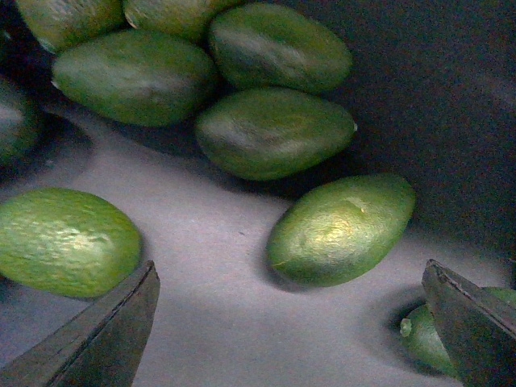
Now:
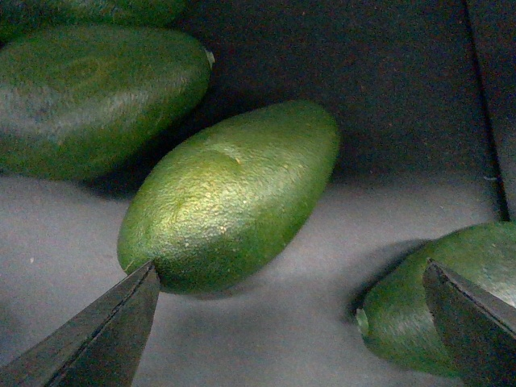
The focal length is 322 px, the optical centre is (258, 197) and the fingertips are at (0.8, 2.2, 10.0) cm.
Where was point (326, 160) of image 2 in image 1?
[408, 218]
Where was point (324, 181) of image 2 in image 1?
[404, 230]
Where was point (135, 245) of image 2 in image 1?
[293, 250]
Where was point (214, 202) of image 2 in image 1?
[349, 234]
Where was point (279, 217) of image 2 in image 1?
[381, 248]
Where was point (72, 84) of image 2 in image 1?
[286, 128]
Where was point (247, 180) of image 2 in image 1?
[369, 223]
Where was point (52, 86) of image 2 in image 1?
[276, 127]
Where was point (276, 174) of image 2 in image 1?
[384, 222]
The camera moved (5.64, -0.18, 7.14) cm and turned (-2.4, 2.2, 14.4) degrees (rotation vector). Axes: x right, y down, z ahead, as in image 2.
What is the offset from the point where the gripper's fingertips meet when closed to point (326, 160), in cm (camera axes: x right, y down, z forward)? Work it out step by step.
In image 1: (408, 218)
Lens distortion: small
With the camera's turn undone = (408, 218) rotated by (2.4, -2.2, -14.4) degrees = (392, 169)
Disparity in x = 392 − 326 = 66 px
Pixels from centre = 392 − 258 = 134 px
Depth = (focal length × move right − pixels from centre × move ahead) / disparity = (322 × 5.64 − 134 × 7.14) / 66 = (1816.08 − 956.76) / 66 = 859.32 / 66 = 13.0 cm
Right of the camera = (x − centre x) × depth / focal length = (326 − 258) × 13.0 / 322 = 2.7 cm
Down from the camera = (y − centre y) × depth / focal length = (160 − 197) × 13.0 / 322 = -1.5 cm
Offset = (right, down, depth) − fingertips = (2.7, -1.5, 13.0) − (0.8, 2.2, 10.0) = (1.9, -3.7, 3.0) cm
Would the fingertips close on that exact spot? no
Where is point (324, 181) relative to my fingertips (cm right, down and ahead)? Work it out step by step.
In image 1: (404, 230)
Lens distortion: small
With the camera's turn undone = (404, 230) rotated by (2.4, -2.2, -14.4) degrees = (391, 181)
Disparity in x = 391 − 324 = 67 px
Pixels from centre = 391 − 258 = 133 px
Depth = (focal length × move right − pixels from centre × move ahead) / disparity = (322 × 5.64 − 133 × 7.14) / 67 = (1816.08 − 949.62) / 67 = 866.46 / 67 = 12.9 cm
Right of the camera = (x − centre x) × depth / focal length = (324 − 258) × 12.9 / 322 = 2.6 cm
Down from the camera = (y − centre y) × depth / focal length = (181 − 197) × 12.9 / 322 = -0.6 cm
Offset = (right, down, depth) − fingertips = (2.6, -0.6, 12.9) − (0.8, 2.2, 10.0) = (1.8, -2.8, 2.9) cm
Would the fingertips close on that exact spot? no
